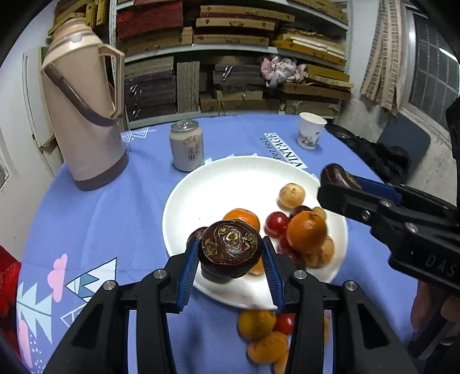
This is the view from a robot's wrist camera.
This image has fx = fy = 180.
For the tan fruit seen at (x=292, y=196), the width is 0.040 meters.
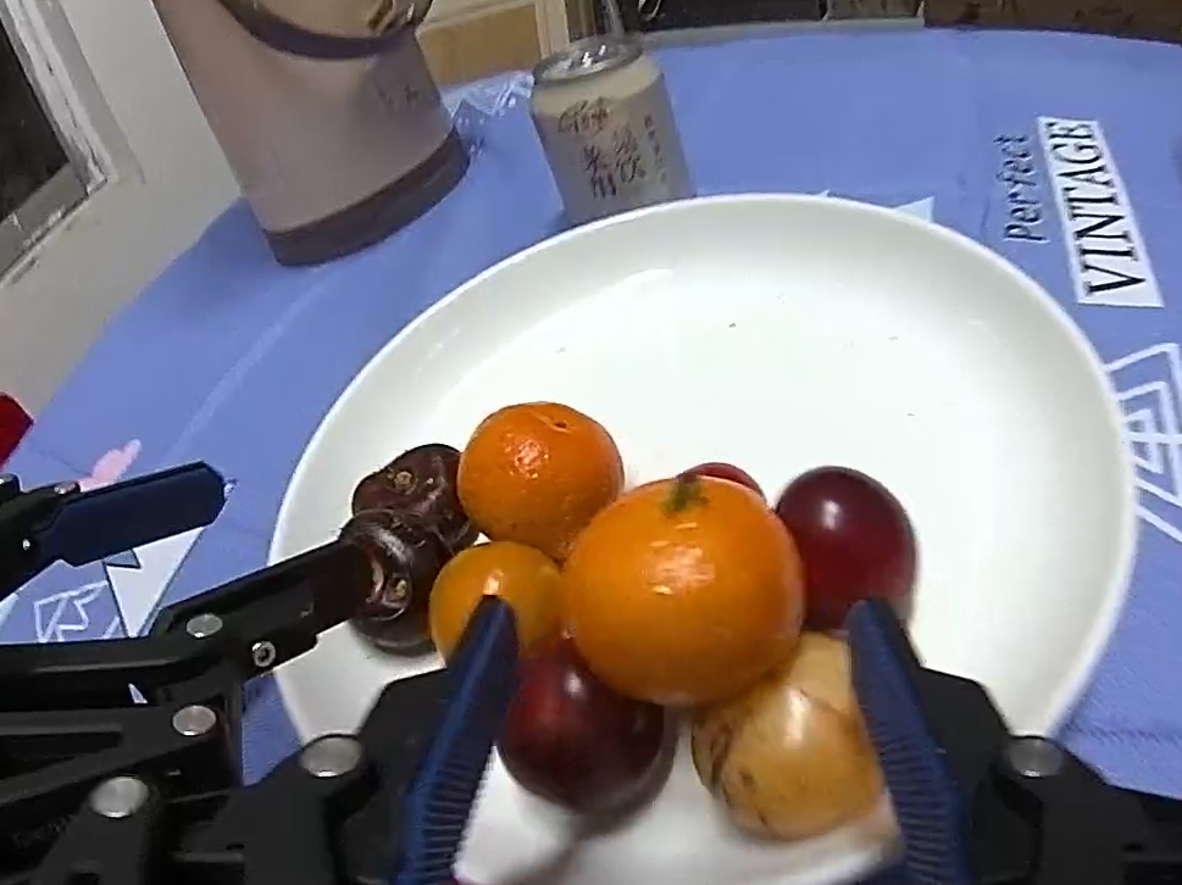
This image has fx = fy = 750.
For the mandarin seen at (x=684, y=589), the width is 0.045 meters.
